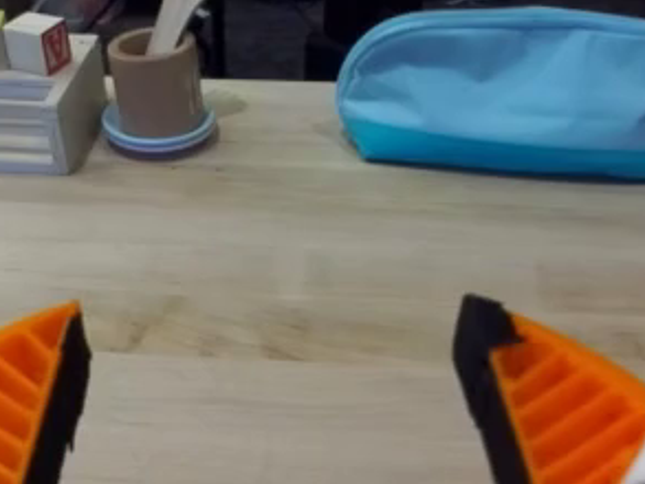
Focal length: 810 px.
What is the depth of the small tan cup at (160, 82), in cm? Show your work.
True size ≈ 5.6 cm
Opposite edges: (114, 88), (200, 77)
Size in pixels = √((200 − 114)² + (88 − 77)²) = 87 px
Distance from the camera = focal length × true size / size in pixels = 810 × 5.6 / 87 = 52.1 cm
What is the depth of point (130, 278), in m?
0.450
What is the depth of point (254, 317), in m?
0.425
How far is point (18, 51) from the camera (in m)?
0.526
